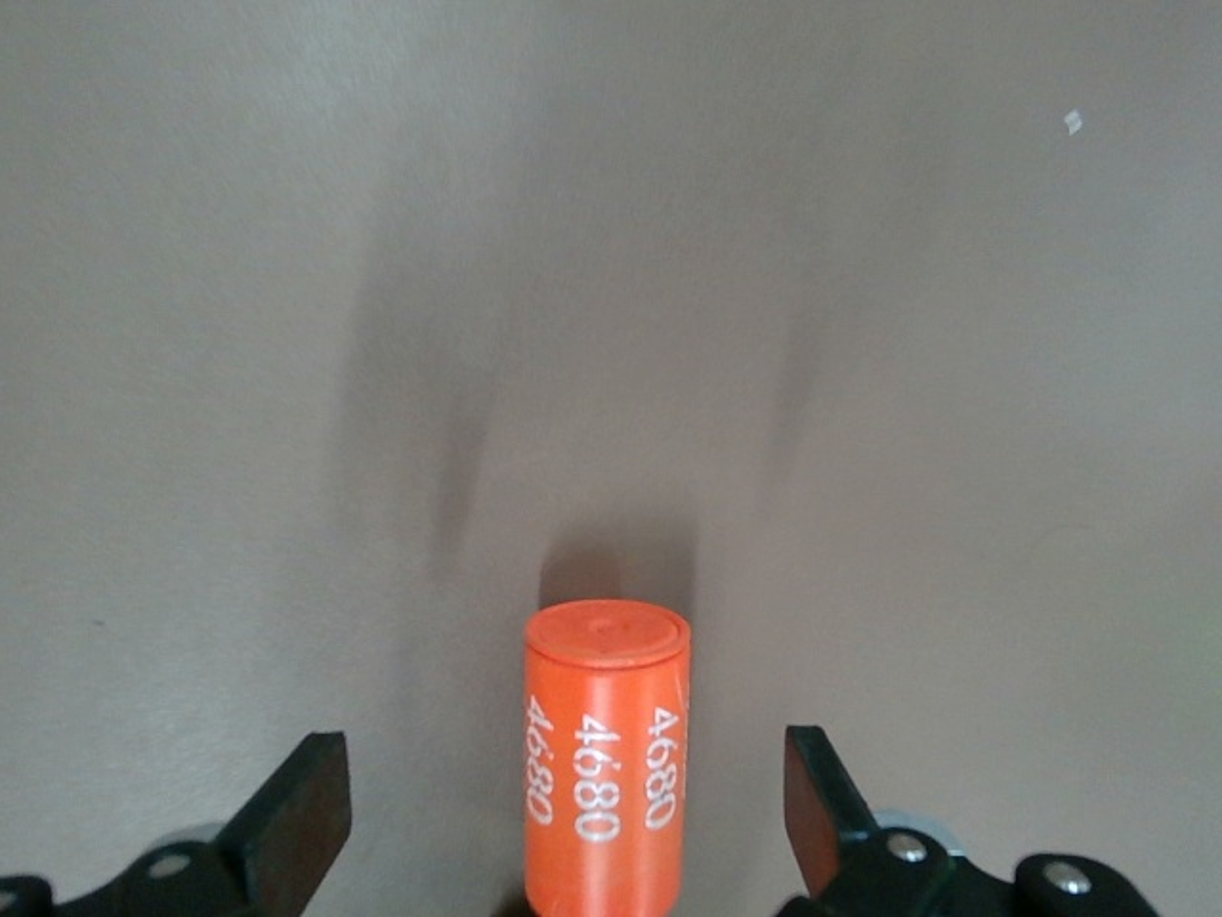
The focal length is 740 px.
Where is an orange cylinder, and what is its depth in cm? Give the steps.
Location: (608, 660)
Edges: (526, 758), (686, 758)
Size in the image = 686 - 526 = 160 px
Actual size ≈ 4.4 cm
Distance from the camera = focal length * actual size / size in the image = 740 * 4.4 / 160 = 20.4 cm
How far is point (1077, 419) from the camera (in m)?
0.259
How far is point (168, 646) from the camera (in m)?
0.198
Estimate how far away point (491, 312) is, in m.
0.205
